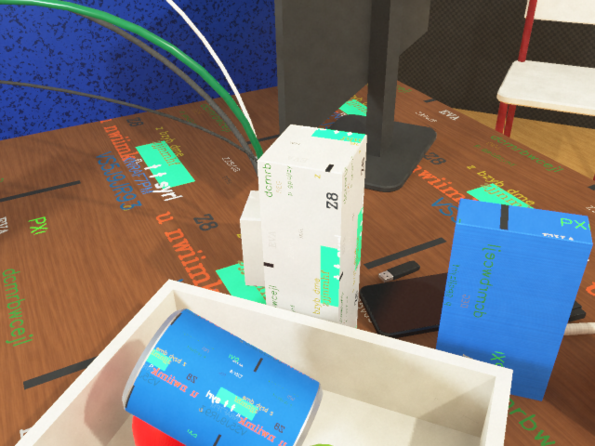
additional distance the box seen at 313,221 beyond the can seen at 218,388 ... 9 centimetres
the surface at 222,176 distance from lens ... 85 centimetres
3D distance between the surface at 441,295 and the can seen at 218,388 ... 33 centimetres
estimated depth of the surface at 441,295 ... 60 centimetres
